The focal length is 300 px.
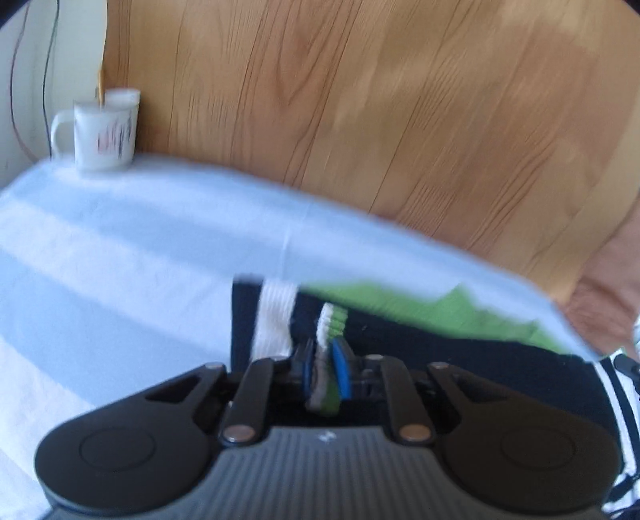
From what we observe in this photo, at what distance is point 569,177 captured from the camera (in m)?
0.273

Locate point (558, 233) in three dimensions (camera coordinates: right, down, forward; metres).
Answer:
(0.327, -0.060, 0.328)

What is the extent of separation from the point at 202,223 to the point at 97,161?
0.170 metres

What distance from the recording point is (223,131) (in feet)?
0.970

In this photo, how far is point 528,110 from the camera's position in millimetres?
241

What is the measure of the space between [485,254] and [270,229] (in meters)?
0.290

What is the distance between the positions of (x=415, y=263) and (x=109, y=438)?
12.11 inches

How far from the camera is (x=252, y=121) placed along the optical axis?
288 mm

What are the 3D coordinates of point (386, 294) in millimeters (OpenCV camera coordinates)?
(51, 16, 253)

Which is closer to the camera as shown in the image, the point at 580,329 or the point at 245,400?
the point at 245,400

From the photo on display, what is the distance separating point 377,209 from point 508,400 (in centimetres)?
31.1

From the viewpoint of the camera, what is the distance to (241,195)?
303 millimetres

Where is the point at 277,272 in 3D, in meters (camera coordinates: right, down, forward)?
(-0.039, -0.002, 0.231)

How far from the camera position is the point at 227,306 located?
0.625ft

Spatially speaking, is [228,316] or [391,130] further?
[391,130]

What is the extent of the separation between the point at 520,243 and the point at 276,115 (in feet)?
1.164

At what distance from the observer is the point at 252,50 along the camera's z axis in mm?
234

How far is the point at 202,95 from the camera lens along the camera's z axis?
0.265 meters

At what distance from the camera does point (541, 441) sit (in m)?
0.048

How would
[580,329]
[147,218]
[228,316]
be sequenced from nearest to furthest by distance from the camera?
[228,316] → [147,218] → [580,329]

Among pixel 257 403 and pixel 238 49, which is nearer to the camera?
pixel 257 403

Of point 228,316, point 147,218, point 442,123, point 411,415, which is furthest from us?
point 442,123

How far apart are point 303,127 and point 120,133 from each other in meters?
0.212
